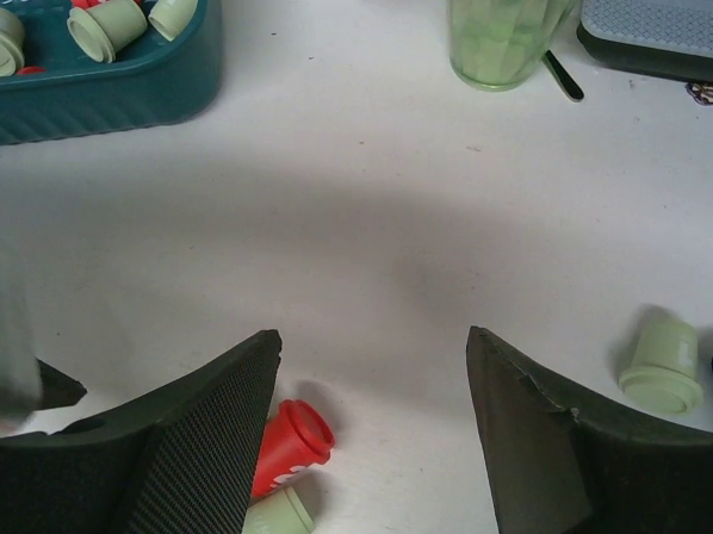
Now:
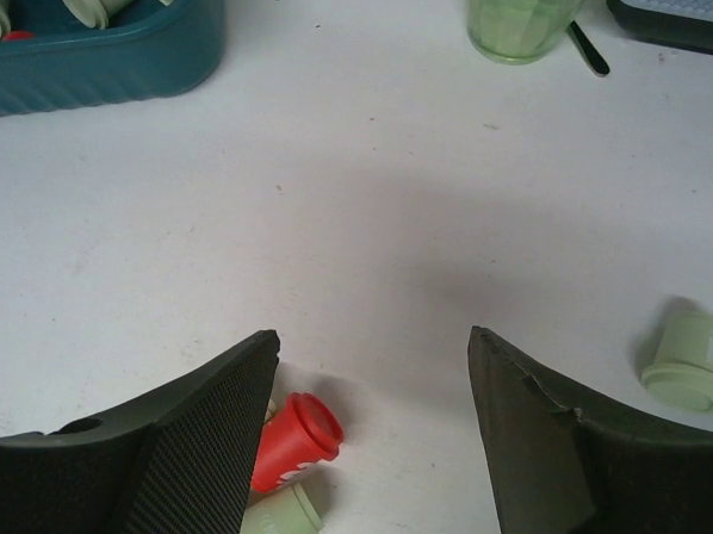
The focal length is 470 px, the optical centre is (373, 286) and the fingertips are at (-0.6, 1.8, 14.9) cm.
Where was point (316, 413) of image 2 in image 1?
[309, 419]
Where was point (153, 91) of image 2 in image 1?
[156, 119]
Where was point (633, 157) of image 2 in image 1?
[608, 176]
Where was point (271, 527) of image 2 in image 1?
[264, 528]
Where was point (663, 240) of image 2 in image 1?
[637, 252]
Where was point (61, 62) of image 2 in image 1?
[72, 93]
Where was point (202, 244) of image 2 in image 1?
[200, 261]
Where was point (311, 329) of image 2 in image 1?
[305, 340]
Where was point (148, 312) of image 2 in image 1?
[148, 326]
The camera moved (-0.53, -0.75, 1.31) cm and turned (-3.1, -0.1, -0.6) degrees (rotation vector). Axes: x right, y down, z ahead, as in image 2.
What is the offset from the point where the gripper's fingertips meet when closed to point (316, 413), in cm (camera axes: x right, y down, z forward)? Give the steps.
Match in image 1: (309, 419)
Lens distortion: small
Without the rotation = (309, 419) rotated by (3.1, 0.1, 0.6) degrees = (309, 391)
Disparity in y = 391 - 413 = -22 px
Pixels from centre = 391 - 286 = 105 px
Depth = (focal length · move down - pixels from centre · move ahead) / disparity = (470 · (-0.75) - 105 · 1.31) / (-22) = (-352.5 - 137.55) / (-22) = -490.05 / (-22) = 22.3 cm
Right of the camera = (x - centre x) · depth / focal length = (316 - 373) · 22.3 / 470 = -2.7 cm
Down from the camera = (y - centre y) · depth / focal length = (413 - 286) · 22.3 / 470 = 6.0 cm
From the fingertips = (right, down, depth) - fingertips = (-2.7, 6.0, 22.3) - (-0.6, 1.8, 14.9) = (-2.1, 4.2, 7.4) cm
Between the fingers? no
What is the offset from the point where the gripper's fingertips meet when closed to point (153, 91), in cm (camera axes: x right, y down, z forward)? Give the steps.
Match in image 1: (156, 119)
Lens distortion: small
Without the rotation = (156, 119) rotated by (3.1, 0.1, 0.6) degrees = (154, 88)
Disparity in y = 88 - 91 = -3 px, too small to triangulate
Depth ≈ 28.7 cm
Right of the camera ≈ -13.6 cm
Down from the camera ≈ -12.1 cm
From the fingertips = (right, down, depth) - fingertips = (-13.6, -12.1, 28.7) - (-0.6, 1.8, 14.9) = (-13.0, -13.9, 13.8) cm
Between the fingers? no
